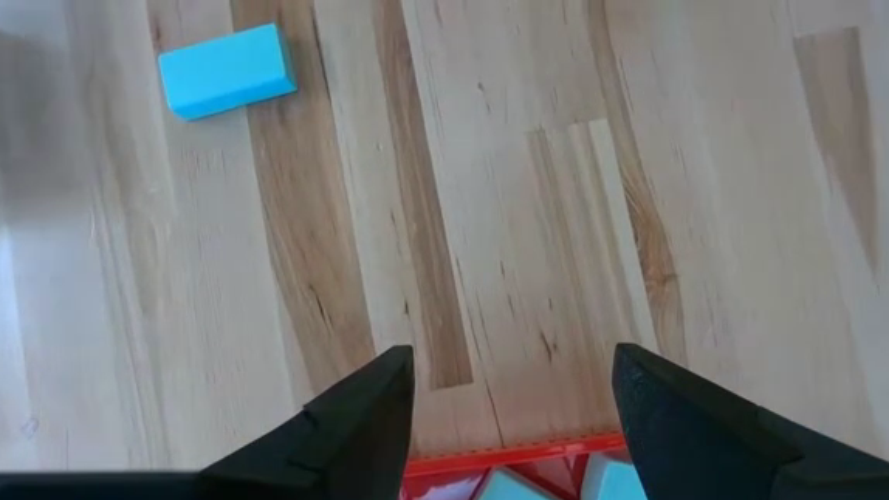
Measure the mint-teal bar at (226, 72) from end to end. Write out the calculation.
Real span ~ 6.2 cm
Edges: (165, 90), (287, 55)
Apparent span = sqrt((287 - 165)**2 + (90 - 55)**2) = 127 px
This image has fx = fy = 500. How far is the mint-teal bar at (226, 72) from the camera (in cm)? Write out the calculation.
Distance from the camera = focal length * real span / apparent span = 500 * 6.2 / 127 = 24.4 cm
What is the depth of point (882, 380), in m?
0.228
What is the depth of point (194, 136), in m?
0.253
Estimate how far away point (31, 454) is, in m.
0.248
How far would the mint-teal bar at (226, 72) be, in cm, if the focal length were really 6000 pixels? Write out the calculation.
Distance from the camera = focal length * real span / apparent span = 6000 * 6.2 / 127 = 292.9 cm
